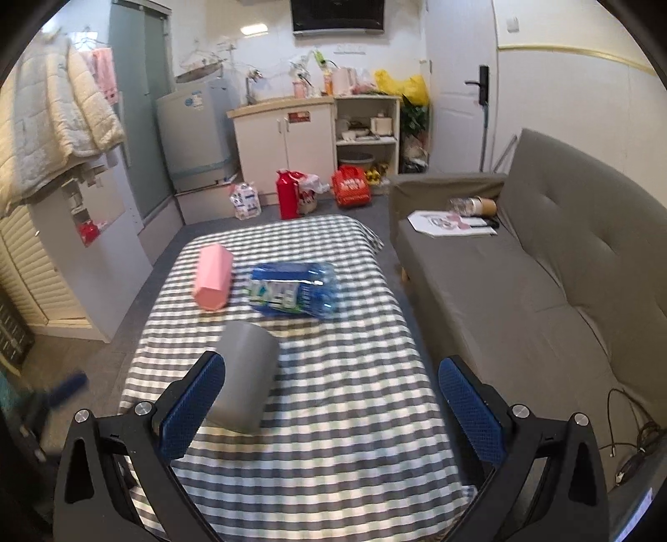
Operator: Which is nearer to us in this shot, the point at (224, 279) or the point at (285, 191)?
Robot: the point at (224, 279)
Operator: How much depth separates the point at (415, 323) from the point at (229, 125), in cm?
Robot: roughly 71.2 cm
Operator: What's the z-distance of the point at (242, 274) from the camera, in cm?
Robot: roughly 43.2 cm
Operator: Please determine how far apart the point at (285, 191) and the point at (229, 125) are. Measure in cm.
Robot: roughly 80.6 cm
